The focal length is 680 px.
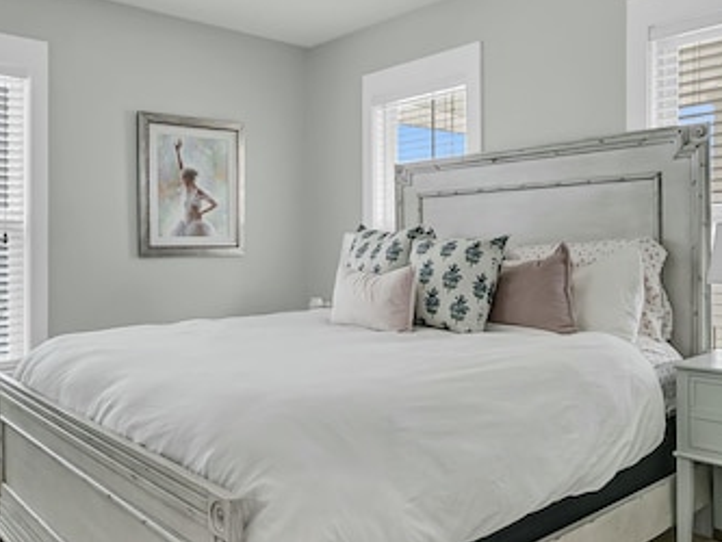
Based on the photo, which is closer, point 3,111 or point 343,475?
point 343,475

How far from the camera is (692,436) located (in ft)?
8.51

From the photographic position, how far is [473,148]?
3.99m

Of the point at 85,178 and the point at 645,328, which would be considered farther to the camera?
the point at 85,178

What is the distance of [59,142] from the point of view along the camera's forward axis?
3.80m

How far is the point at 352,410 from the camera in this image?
5.37ft

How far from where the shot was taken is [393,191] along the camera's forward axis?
4569mm

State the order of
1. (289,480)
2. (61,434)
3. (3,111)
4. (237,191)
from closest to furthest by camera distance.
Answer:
(289,480) → (61,434) → (3,111) → (237,191)

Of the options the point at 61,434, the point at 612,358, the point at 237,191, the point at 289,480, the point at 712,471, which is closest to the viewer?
the point at 289,480

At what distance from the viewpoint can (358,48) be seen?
186 inches

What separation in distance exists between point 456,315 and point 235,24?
2.76m

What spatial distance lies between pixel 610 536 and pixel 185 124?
11.0 feet

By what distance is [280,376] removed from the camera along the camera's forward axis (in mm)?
1847

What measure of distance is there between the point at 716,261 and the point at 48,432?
2404mm

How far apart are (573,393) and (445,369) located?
44 centimetres

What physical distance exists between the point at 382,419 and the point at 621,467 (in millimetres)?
1096

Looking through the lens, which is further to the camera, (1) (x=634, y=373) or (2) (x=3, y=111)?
(2) (x=3, y=111)

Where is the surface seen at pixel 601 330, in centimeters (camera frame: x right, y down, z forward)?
(96, 24, 284)

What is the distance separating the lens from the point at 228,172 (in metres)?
4.62

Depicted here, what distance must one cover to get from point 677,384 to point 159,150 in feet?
10.4

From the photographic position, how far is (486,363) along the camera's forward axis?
217cm

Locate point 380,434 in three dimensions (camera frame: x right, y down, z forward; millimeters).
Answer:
(41, 386, 1616)

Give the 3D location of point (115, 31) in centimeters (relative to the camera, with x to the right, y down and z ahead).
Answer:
(-151, -147, 404)
